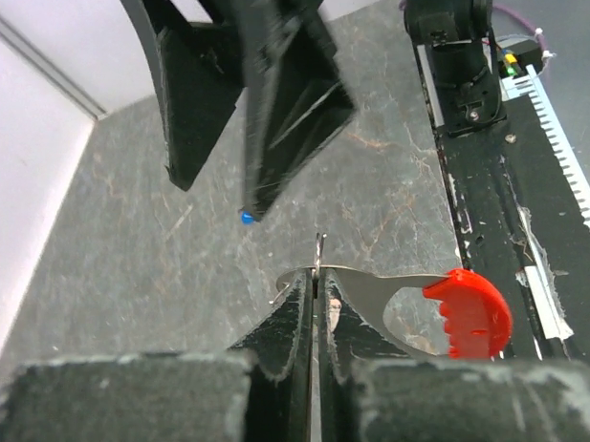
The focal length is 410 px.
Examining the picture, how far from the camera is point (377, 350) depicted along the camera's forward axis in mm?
78

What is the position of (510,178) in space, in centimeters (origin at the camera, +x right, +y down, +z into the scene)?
(23.1, -4.6, 42.8)

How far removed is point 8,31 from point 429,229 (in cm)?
87.8

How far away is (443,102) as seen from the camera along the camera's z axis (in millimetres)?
516

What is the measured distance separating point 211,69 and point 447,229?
30.2cm

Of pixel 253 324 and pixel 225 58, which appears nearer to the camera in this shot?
pixel 225 58

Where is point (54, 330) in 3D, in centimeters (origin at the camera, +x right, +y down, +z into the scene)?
(-36.0, 16.5, 63.8)

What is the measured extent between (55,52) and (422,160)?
796 mm

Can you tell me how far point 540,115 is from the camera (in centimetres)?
45.2

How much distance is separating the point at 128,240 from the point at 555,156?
1.983ft

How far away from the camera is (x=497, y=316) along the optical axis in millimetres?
150

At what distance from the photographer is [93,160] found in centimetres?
86.6

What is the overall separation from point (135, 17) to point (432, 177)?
36.0cm

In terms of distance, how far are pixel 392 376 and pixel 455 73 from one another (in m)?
0.54

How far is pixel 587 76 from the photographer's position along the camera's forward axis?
0.45 meters

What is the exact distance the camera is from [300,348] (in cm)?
8.1

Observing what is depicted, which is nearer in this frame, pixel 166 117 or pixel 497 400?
pixel 497 400

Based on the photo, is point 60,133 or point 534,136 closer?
point 534,136

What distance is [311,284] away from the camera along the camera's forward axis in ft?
0.42

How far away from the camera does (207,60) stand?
0.24 metres

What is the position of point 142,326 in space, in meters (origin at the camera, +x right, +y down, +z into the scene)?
(-0.201, 0.140, 0.560)

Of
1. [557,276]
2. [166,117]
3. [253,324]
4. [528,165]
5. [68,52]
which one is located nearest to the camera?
[166,117]

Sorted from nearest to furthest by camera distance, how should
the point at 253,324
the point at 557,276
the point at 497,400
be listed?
the point at 497,400 → the point at 557,276 → the point at 253,324
